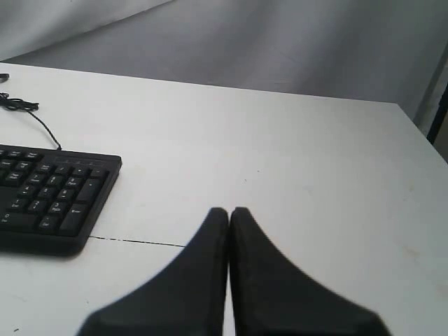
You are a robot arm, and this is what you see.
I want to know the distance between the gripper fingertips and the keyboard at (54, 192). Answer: 0.294 meters
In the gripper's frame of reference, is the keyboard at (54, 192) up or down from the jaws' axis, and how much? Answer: 0.088 meters down
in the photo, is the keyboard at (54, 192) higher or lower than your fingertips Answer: higher
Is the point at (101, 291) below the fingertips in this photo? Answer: yes
